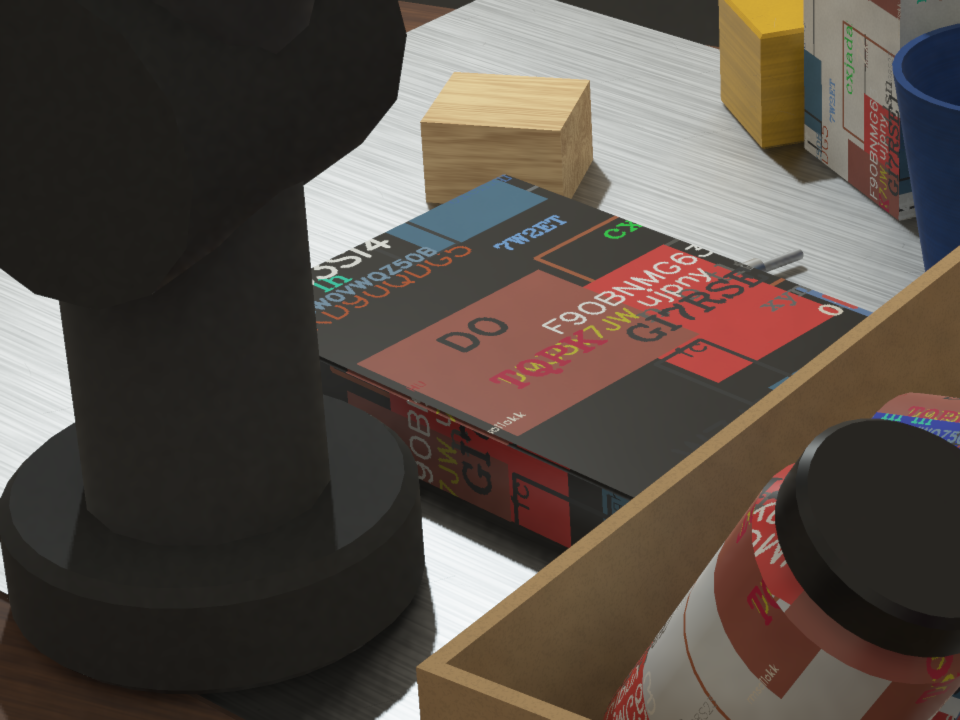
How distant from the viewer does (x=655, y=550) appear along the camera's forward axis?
828 mm

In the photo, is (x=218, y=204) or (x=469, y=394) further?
(x=469, y=394)

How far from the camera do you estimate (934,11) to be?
3.559 feet

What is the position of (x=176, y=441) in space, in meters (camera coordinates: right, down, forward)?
(-0.083, 0.022, 0.874)

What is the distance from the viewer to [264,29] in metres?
0.818

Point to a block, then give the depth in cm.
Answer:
[506, 133], 113.0 cm

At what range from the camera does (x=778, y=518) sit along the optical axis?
0.719m

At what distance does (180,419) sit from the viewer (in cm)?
87.1

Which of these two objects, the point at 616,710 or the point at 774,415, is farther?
the point at 774,415

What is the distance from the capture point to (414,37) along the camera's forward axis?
1.286 metres

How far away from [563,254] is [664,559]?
0.234 metres

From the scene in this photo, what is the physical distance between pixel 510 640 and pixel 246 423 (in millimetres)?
128

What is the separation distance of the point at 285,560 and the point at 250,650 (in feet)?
0.087

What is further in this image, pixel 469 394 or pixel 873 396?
pixel 469 394

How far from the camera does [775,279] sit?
1025 mm

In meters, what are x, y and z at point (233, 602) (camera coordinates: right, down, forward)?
(-0.067, 0.066, 0.870)

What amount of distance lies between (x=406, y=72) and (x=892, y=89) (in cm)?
23.3

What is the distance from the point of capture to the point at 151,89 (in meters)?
0.794
